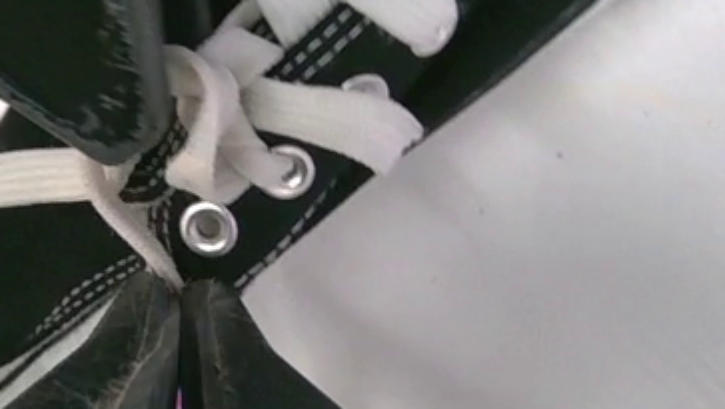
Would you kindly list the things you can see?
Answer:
I can see a black shoe with white laces, metal eyelets and pale stitching, dark gripper fingers, and a whitish surface.
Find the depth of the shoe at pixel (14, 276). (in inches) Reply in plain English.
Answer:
It's roughly 6.8 in from the lens.
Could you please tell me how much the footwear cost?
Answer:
I'm sorry, but I can't tell its price from a photo.
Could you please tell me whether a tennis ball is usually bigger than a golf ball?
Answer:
Yes, a tennis ball is usually bigger than a golf ball.
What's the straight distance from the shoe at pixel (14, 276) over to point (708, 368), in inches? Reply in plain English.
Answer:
5.8 in
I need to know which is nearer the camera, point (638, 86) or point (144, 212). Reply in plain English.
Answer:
Point (144, 212), it seems.
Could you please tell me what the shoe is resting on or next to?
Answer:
The shoe is next to a plain, pale surface.
